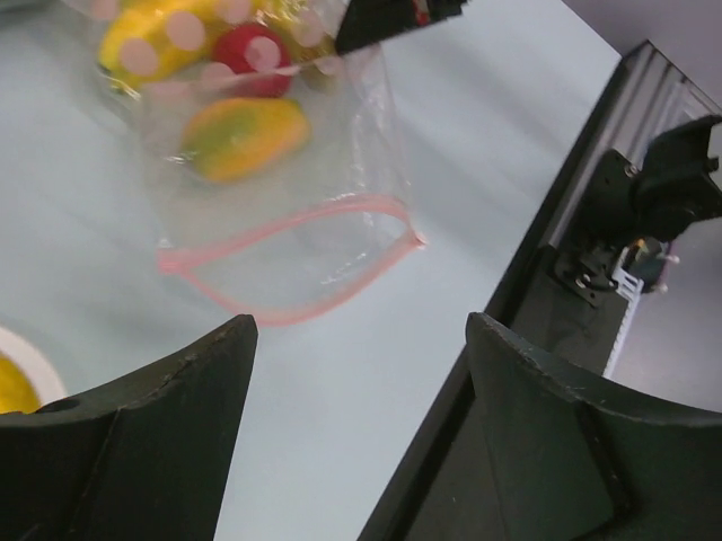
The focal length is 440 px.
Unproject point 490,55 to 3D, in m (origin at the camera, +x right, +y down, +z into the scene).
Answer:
(0.149, -0.247, 0.521)

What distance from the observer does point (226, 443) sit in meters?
0.12

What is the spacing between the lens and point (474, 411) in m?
0.41

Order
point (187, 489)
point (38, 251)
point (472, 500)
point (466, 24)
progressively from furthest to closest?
point (466, 24)
point (472, 500)
point (38, 251)
point (187, 489)

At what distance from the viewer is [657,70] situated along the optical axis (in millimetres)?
613

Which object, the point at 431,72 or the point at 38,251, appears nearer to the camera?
the point at 38,251

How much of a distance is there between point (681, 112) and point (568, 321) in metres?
0.38

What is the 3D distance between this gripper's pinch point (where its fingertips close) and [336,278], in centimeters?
25.1

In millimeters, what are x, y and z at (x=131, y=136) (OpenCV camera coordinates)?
(-197, -108, 373)

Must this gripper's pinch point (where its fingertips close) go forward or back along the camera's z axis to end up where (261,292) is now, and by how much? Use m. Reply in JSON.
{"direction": "forward", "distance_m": 0.226}

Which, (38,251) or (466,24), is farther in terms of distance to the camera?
(466,24)

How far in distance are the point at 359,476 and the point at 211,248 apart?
0.749ft

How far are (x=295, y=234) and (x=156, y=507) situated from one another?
32.5 centimetres

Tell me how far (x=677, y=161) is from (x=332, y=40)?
310 mm

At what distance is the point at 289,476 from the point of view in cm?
34.9

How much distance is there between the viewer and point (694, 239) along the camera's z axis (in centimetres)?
55.8

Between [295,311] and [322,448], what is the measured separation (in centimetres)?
11.6

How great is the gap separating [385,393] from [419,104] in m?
0.30

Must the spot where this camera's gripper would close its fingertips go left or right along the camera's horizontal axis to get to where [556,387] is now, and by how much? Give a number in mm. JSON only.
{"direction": "right", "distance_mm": 39}

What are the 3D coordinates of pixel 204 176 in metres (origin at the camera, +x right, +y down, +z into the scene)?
(-0.136, -0.076, 0.378)

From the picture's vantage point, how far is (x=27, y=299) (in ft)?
1.05

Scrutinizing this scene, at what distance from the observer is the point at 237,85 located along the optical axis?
1.164 ft

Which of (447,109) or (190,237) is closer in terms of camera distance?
(190,237)

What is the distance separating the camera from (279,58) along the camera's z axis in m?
0.36

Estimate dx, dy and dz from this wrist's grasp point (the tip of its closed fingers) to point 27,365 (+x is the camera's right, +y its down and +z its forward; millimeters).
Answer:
(-182, 38, 90)

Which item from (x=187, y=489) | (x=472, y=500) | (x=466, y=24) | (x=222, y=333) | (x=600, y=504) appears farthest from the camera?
(x=466, y=24)

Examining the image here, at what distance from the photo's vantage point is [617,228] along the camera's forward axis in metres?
0.46
